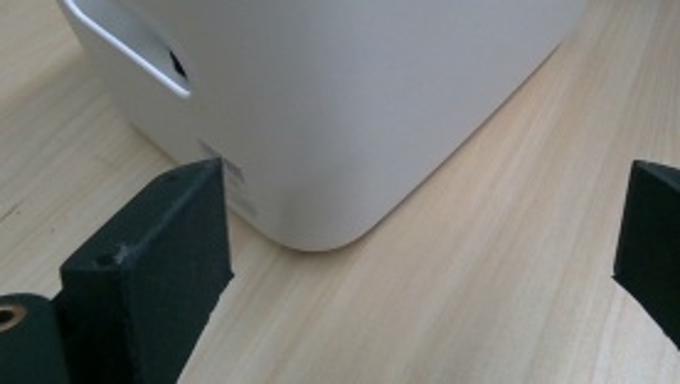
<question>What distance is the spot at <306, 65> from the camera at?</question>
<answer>Close to 15.0 centimetres.</answer>
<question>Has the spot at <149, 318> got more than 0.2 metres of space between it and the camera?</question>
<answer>Nope.</answer>
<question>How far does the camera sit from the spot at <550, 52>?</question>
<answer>30.0 centimetres from the camera.</answer>
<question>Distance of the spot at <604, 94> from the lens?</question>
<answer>The depth is 29.2 centimetres.</answer>
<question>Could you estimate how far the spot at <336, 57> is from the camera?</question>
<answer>The camera is 15.1 centimetres from the spot at <336, 57>.</answer>
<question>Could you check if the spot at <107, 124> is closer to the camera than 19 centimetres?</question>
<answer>Nope.</answer>
